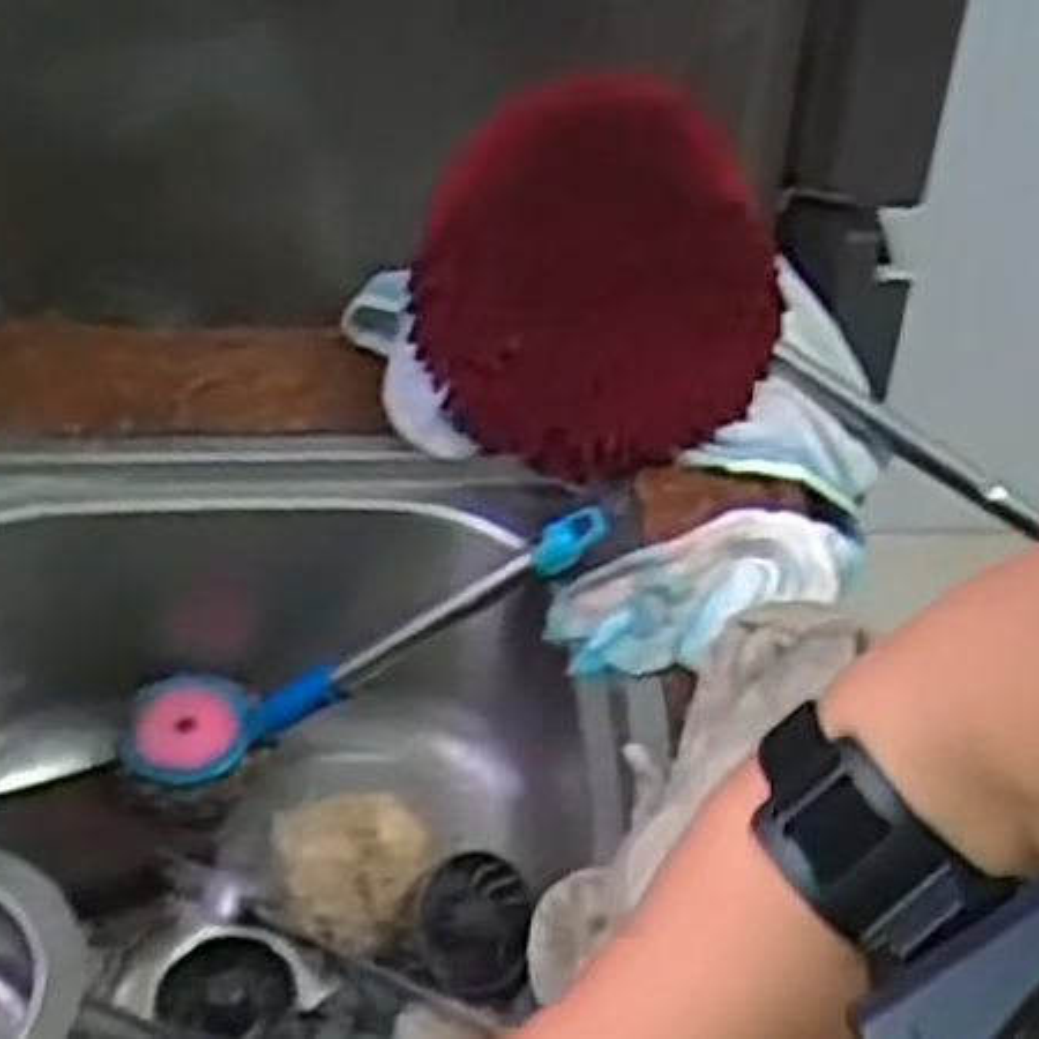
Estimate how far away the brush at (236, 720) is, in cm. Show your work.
Opposite edges: (118, 745), (591, 549)
Physical size parallel to the image plane ≈ 24.8 cm
Size in pixels = √((591 − 118)² + (745 − 549)²) = 512 px
Focal length ≈ 1570 px
Distance from the camera = focal length × physical size / size in pixels = 1570 × 24.8 / 512 = 76.0 cm
